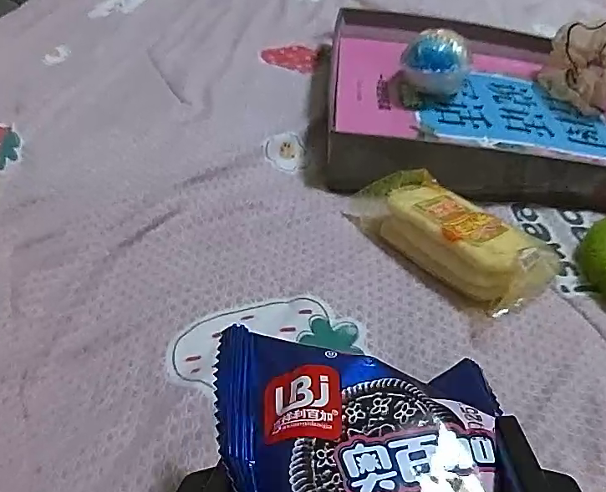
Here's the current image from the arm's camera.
Question: please estimate depth for the point at (97, 460)
(in meters)
Answer: 0.16

Question: What depth does the camera see the blue cookie packet at (367, 464) at (meters)?
Answer: 0.09

Question: Where along the depth axis is the point at (238, 114), counting from the camera (meters)?
Answer: 0.34

